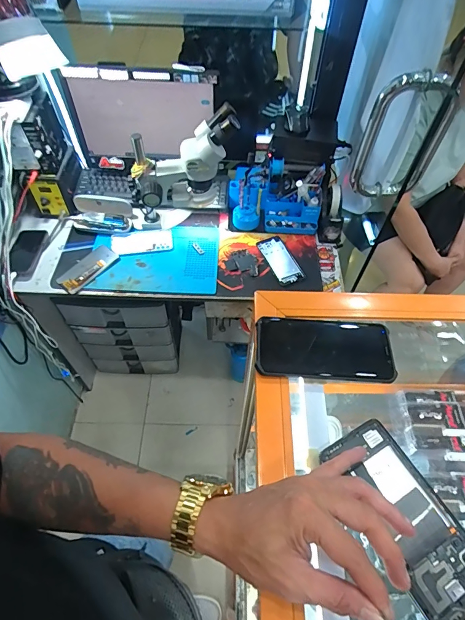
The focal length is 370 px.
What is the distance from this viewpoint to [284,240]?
103.9cm

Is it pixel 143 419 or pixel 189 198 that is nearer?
pixel 189 198

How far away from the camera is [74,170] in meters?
1.03

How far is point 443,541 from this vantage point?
0.32 metres

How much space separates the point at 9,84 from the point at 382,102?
2.531 feet

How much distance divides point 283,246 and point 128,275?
42.3 cm

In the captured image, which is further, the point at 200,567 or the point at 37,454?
the point at 200,567

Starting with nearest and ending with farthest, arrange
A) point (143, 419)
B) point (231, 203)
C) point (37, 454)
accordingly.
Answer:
point (37, 454), point (231, 203), point (143, 419)

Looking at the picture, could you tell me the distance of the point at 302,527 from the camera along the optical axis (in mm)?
260

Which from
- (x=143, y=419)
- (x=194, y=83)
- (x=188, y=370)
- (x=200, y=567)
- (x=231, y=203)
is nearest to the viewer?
(x=194, y=83)

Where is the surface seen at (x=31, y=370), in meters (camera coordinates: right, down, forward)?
(-0.595, 0.179, 1.101)

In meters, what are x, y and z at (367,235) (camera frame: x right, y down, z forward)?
(0.458, -0.254, 1.266)

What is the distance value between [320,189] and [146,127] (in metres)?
0.50

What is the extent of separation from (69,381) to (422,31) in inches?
56.02

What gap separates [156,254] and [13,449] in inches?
27.98

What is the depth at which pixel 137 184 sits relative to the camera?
3.008 feet

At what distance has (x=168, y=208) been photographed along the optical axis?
103.2cm

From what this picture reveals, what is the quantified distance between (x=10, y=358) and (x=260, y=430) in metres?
0.90

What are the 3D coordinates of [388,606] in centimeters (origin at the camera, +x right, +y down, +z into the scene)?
(10.3, 19.7, 24.7)

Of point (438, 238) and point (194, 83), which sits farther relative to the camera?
point (438, 238)

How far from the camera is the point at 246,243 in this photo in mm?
1028

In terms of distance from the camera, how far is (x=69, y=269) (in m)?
0.96

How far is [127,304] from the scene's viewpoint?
3.718 feet
